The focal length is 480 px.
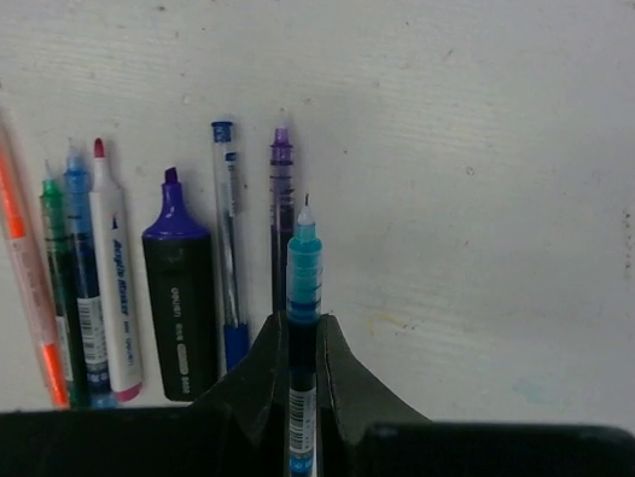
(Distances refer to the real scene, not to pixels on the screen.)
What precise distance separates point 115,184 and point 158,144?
2.4 centimetres

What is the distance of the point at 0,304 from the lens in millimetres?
206

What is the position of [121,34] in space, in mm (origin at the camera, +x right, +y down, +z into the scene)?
(-76, -79, 179)

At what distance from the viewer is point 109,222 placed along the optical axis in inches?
7.37

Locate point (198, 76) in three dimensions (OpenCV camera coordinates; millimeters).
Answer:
(-46, -63, 182)

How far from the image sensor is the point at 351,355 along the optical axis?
10.6 centimetres

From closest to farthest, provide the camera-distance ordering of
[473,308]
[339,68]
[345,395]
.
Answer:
[345,395] → [339,68] → [473,308]

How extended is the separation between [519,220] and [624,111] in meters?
0.056

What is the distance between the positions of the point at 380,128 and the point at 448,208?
0.042m

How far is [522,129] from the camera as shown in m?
0.184

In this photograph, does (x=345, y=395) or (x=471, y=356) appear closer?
(x=345, y=395)

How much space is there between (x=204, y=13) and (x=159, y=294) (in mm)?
110

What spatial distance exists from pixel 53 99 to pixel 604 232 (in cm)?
22.8

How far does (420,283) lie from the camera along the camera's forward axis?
199mm

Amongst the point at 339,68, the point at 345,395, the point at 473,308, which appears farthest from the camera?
the point at 473,308

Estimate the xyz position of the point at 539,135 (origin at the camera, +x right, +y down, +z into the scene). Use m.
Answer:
(0.086, -0.040, 0.185)

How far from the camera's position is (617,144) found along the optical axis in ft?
0.605

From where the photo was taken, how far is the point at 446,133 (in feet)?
0.607

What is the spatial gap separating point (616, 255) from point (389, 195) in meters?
0.096

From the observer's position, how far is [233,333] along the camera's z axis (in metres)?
0.198

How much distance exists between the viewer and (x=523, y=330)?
20.3 cm

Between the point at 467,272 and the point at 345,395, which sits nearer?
the point at 345,395
